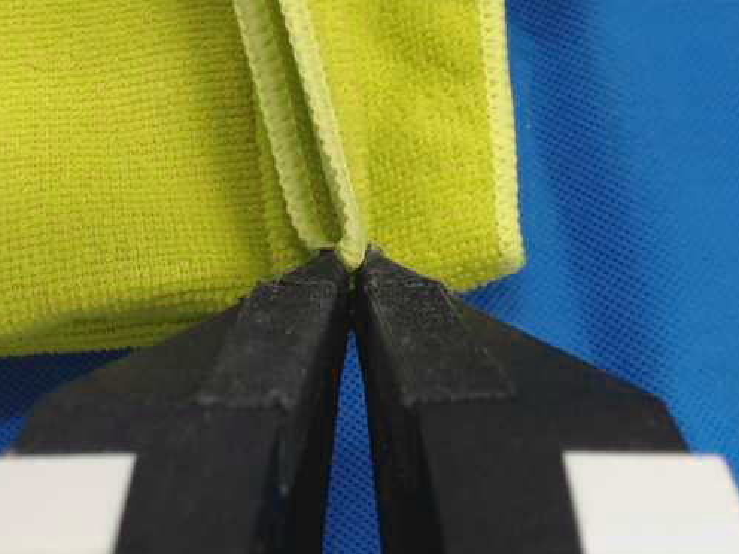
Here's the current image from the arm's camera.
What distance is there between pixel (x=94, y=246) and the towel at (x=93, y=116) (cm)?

My estimate is 2.5 centimetres.

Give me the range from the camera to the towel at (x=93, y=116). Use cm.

Depth: 17.3 centimetres.

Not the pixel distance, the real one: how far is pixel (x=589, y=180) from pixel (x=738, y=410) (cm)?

I get 5.1 centimetres.

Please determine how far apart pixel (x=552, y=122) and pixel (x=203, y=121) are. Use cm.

6.9 centimetres or so.

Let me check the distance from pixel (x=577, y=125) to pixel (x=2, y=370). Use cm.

Around 12.4 centimetres, point to point.

